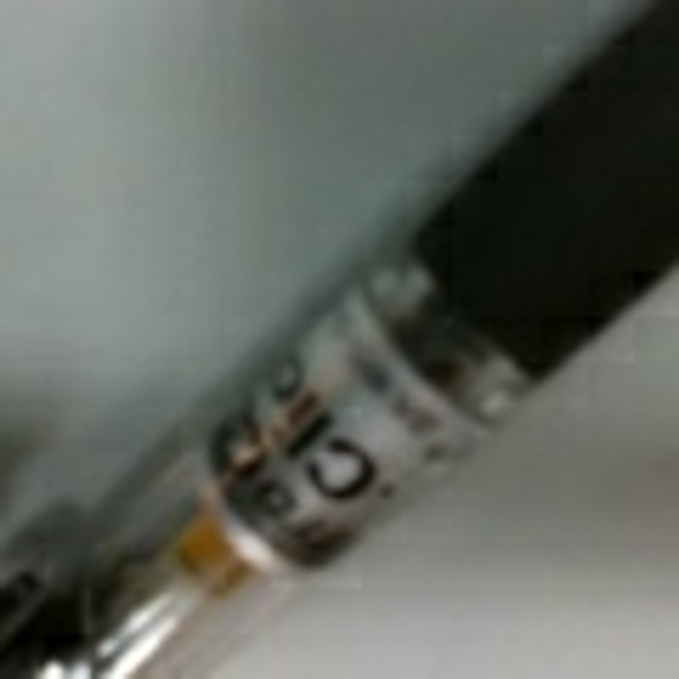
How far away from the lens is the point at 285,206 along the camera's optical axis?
0.055 metres

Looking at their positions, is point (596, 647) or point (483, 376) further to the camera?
point (596, 647)

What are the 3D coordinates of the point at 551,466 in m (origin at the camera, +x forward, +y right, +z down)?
(0.063, 0.014, 0.007)

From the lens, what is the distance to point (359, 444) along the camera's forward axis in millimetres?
49

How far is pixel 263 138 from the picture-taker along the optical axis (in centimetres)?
5.3

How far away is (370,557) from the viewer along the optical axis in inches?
2.61

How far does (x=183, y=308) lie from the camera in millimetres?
58

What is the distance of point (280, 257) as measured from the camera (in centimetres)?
5.6

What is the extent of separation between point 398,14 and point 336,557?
0.033m

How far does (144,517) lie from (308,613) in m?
0.018

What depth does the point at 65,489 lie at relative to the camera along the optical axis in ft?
0.209

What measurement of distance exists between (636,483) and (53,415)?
0.138ft

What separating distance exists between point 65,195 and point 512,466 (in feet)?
0.117

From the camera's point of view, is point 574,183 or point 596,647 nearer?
point 574,183

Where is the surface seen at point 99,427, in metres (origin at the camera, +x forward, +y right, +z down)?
(0.062, -0.019, 0.004)

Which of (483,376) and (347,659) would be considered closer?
(483,376)

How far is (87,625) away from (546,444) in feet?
0.111

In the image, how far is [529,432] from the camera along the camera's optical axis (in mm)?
62

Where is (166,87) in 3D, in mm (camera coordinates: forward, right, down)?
(51, -12, -17)

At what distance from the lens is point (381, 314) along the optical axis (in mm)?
49

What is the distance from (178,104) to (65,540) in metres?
0.032
